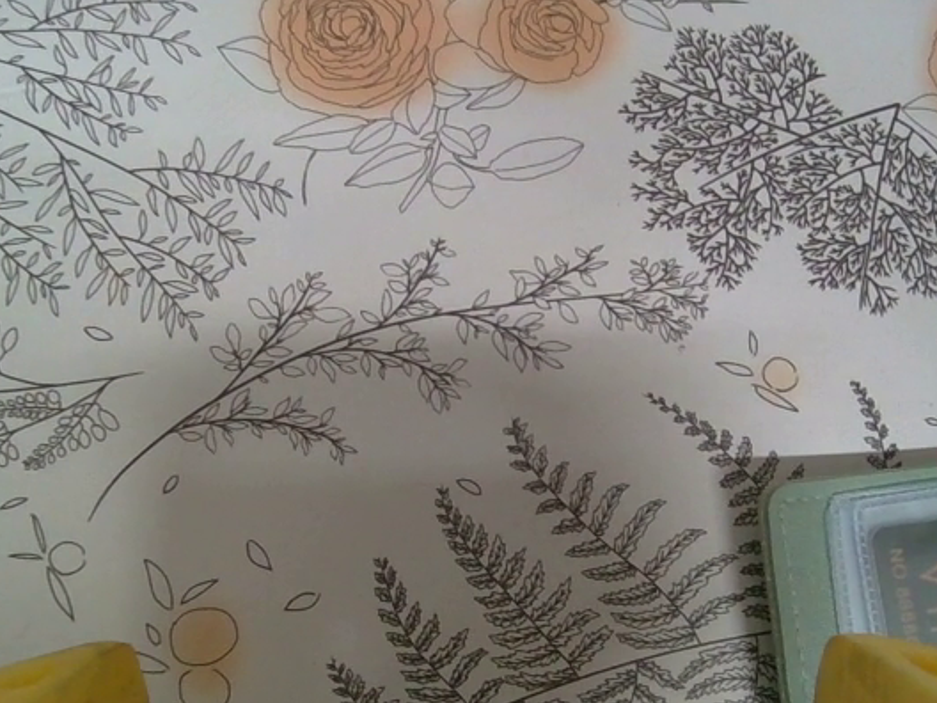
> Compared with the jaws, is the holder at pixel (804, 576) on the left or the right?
right
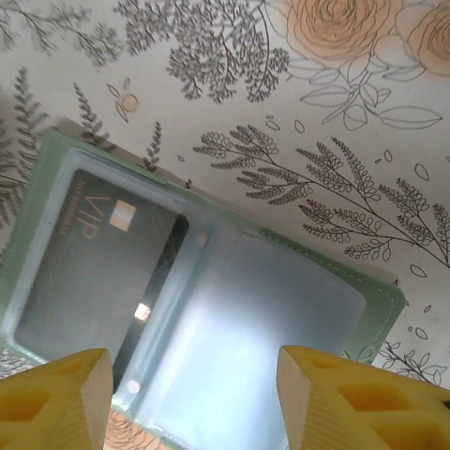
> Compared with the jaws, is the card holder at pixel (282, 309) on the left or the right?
right
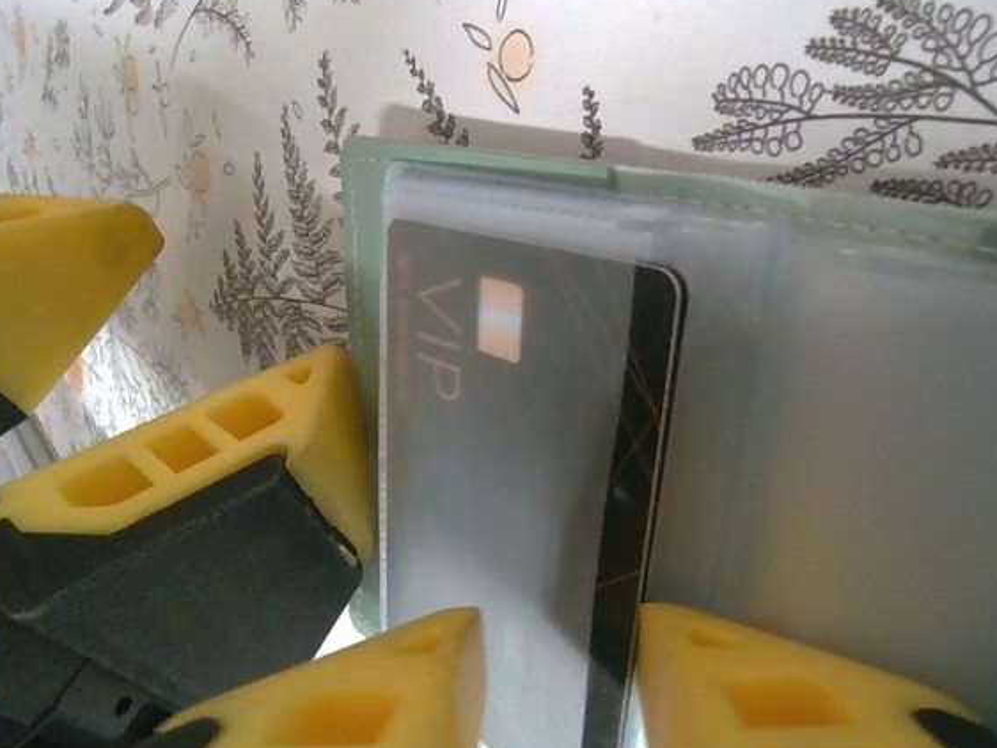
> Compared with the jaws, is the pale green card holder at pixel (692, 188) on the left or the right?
right
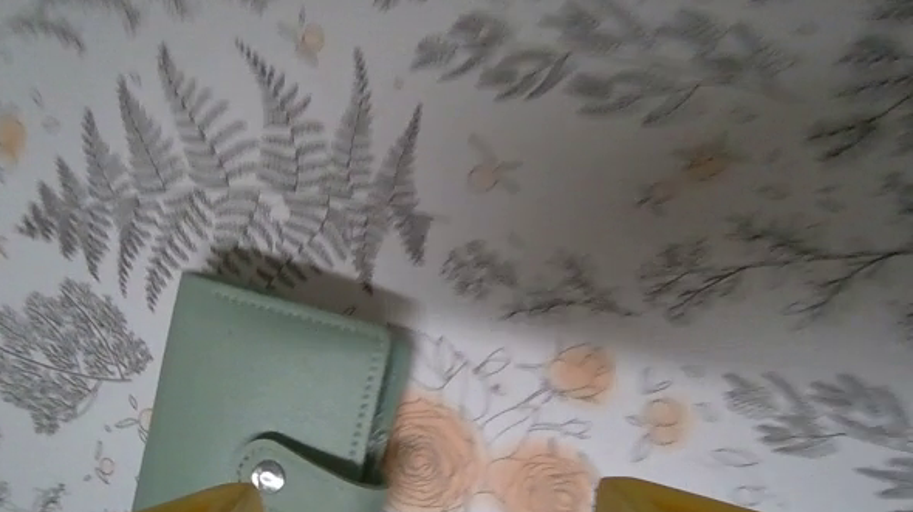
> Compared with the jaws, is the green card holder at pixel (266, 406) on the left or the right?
left
